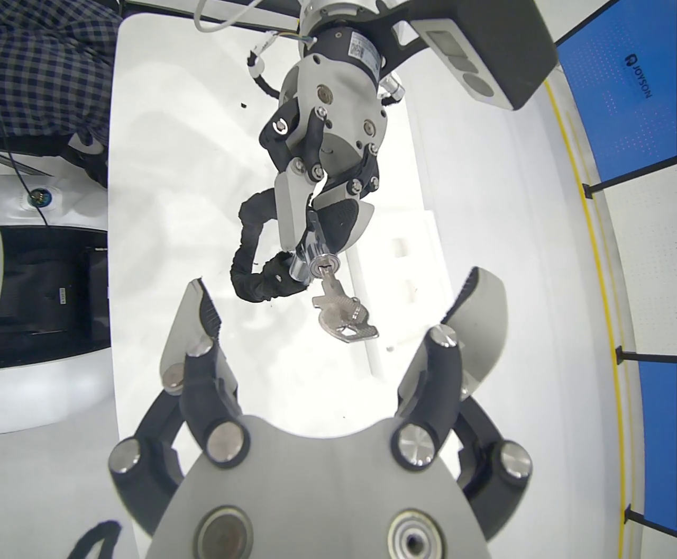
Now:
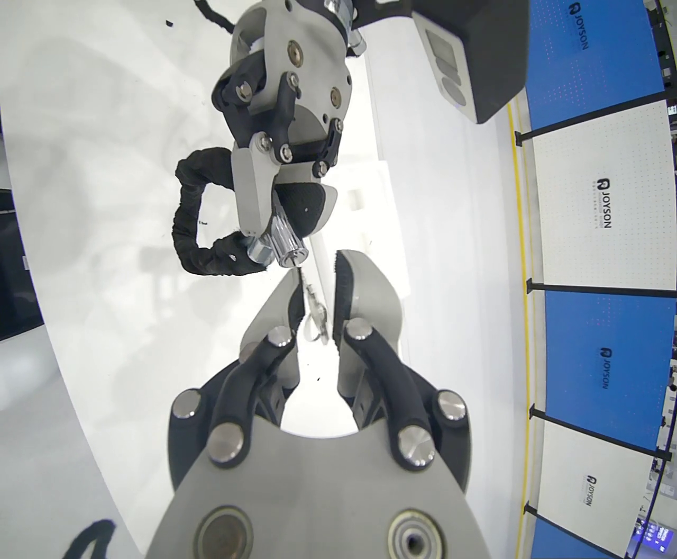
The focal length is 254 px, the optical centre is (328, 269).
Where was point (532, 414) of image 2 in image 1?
[628, 517]
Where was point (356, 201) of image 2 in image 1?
[401, 249]
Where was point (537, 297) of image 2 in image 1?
[630, 369]
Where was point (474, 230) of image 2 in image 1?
[543, 287]
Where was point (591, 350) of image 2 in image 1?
out of view
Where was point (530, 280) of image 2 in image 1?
[619, 349]
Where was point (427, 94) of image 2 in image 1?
[480, 152]
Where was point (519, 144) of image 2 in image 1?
[589, 196]
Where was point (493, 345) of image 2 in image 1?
[577, 428]
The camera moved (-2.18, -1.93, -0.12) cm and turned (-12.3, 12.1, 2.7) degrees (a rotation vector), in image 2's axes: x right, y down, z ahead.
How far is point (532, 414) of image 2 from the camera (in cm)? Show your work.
In image 1: (628, 517)
Lens distortion: too large to triangulate
Depth ≈ 263.9 cm
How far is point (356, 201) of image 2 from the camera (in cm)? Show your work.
In image 1: (401, 249)
Lens distortion: small
Corrected for the turn = (401, 249) rotated by (12.3, -12.1, -2.7) degrees = (345, 192)
Shift in x = 345 − 356 = -11 px
Pixels from centre = 345 − 328 = 17 px
Depth = (focal length × move right − pixels from centre × move ahead) / shift = (254 × (-2.18) − 17 × (-0.12)) / (-11) = (-553.72 − (-2.04)) / (-11) = -551.68 / (-11) = 50.2 cm
